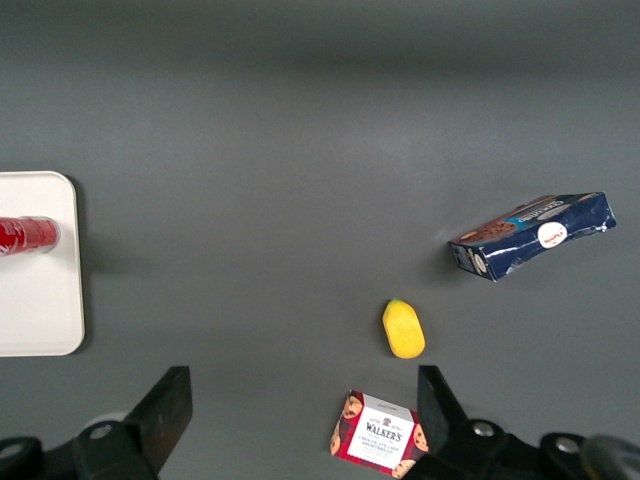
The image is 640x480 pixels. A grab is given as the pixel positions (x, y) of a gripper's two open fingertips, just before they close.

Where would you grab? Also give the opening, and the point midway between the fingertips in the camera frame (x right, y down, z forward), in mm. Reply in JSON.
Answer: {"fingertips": [[378, 333], [422, 319]], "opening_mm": 66, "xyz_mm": [107, 122, 545]}

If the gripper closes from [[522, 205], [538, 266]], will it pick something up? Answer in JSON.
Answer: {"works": true}

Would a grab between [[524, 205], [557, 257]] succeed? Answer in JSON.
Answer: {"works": true}

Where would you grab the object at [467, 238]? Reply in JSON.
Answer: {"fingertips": [[543, 194], [571, 255]]}

